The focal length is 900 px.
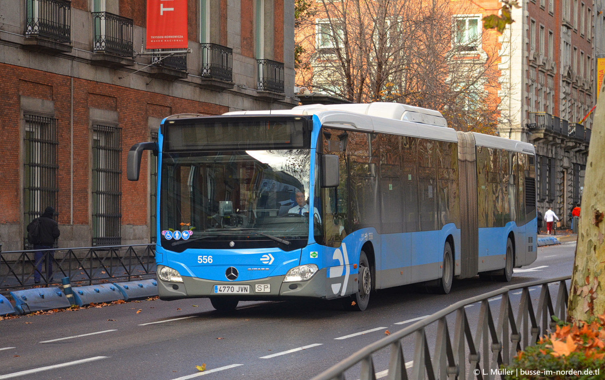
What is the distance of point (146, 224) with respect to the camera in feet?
88.6

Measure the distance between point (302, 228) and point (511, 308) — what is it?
5526 millimetres

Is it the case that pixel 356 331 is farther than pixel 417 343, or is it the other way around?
pixel 356 331

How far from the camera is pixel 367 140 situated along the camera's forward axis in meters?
14.5

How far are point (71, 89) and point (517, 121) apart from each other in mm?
38050

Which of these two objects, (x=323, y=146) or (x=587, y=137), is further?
(x=587, y=137)

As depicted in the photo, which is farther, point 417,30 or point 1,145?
point 417,30

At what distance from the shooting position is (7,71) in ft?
70.5

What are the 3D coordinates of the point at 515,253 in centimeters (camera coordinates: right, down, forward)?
(507, 151, 2147)

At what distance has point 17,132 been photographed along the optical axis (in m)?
21.8

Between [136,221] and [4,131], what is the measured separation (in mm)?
5995

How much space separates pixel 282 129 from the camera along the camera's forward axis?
42.6 feet

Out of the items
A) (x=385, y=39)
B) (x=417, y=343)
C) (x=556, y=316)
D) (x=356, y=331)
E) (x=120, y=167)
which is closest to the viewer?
(x=417, y=343)

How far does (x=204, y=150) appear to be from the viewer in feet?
43.1

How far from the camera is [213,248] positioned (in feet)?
42.4

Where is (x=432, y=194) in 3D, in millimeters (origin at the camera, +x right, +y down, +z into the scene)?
(2443, 83, 16953)

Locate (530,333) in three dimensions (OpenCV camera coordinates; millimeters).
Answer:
(1938, 1217, 7672)

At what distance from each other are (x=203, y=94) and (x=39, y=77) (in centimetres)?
771

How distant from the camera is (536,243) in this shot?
22859 mm

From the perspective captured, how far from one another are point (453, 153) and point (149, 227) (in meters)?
12.0

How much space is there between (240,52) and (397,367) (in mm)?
27255

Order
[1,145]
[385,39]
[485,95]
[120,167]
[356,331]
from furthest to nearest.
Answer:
[485,95] > [385,39] > [120,167] > [1,145] > [356,331]

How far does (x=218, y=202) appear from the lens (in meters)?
12.9
